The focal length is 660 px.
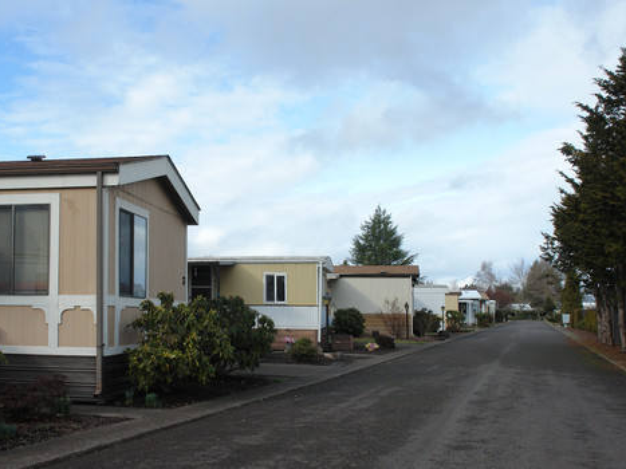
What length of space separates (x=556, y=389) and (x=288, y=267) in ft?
41.0

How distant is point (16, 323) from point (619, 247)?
15.6 m

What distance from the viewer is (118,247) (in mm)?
10929

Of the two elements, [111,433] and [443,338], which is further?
[443,338]

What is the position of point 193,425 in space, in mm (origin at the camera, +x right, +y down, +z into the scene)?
(-1684, 2694, 9240)

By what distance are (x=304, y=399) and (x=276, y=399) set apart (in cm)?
51

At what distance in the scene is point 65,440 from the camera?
25.3ft

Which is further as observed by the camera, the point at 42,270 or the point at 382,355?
the point at 382,355

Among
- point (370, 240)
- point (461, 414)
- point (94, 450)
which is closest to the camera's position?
point (94, 450)

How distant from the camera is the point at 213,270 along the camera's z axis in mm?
25184

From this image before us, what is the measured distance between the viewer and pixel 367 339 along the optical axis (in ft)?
106

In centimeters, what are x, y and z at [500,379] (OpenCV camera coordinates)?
(441, 342, 1579)

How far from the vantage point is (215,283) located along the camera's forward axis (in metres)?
25.2

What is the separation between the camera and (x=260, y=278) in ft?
81.6

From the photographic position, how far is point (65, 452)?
23.1 feet

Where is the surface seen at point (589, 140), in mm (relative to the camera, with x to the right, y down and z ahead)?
(9915, -3399, 24293)

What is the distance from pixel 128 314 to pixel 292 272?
13.8 meters

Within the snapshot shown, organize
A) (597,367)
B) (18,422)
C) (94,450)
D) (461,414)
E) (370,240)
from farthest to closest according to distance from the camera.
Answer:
(370,240) → (597,367) → (461,414) → (18,422) → (94,450)

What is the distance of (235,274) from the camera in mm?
24930

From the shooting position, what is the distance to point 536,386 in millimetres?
14549

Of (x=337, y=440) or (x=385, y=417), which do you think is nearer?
(x=337, y=440)

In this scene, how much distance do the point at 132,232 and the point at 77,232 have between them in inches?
49.4

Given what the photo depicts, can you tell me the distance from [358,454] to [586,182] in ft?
58.1
